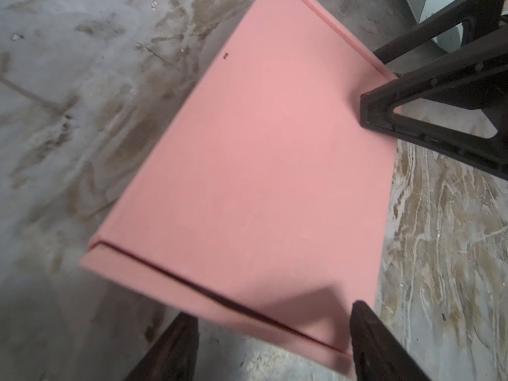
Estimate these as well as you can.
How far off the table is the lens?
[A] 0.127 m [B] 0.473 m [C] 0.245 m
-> [A]
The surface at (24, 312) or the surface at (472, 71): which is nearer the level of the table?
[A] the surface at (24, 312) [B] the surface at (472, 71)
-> [A]
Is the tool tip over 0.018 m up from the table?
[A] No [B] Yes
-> [B]
